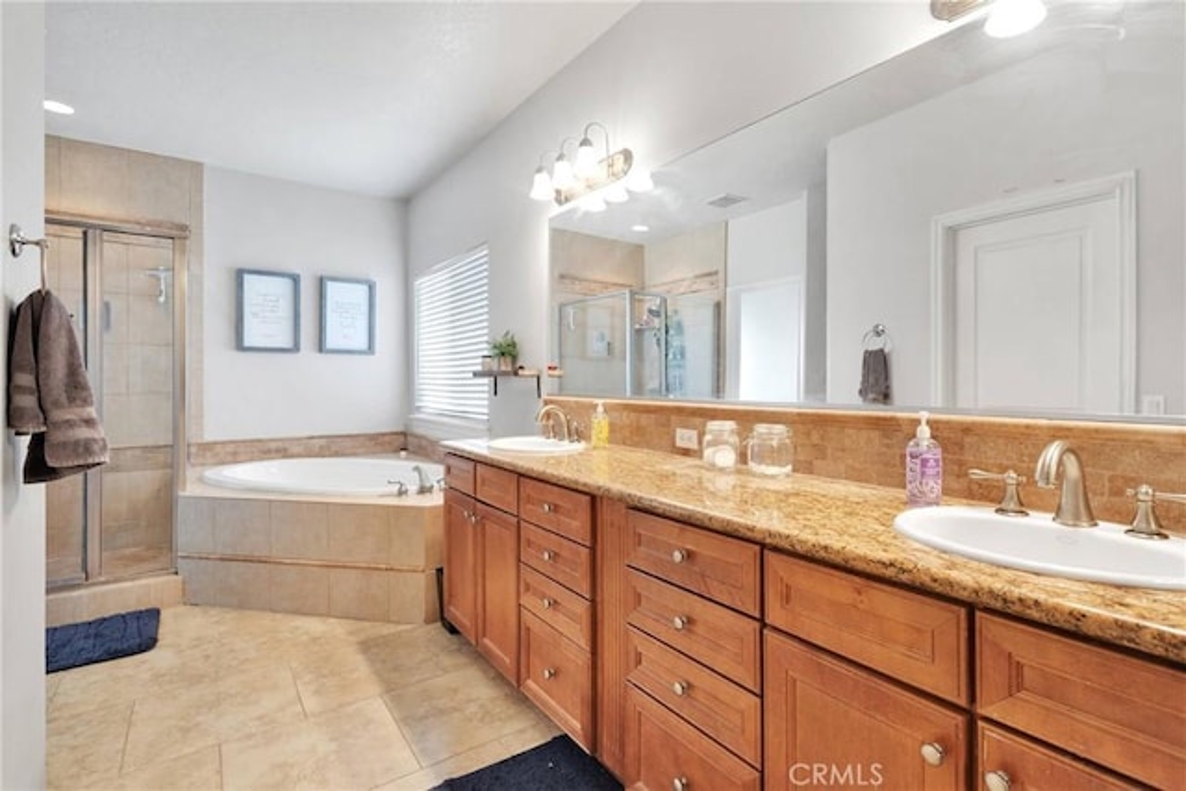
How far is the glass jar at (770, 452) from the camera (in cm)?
163.2
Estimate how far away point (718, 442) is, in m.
1.761
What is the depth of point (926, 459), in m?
1.198
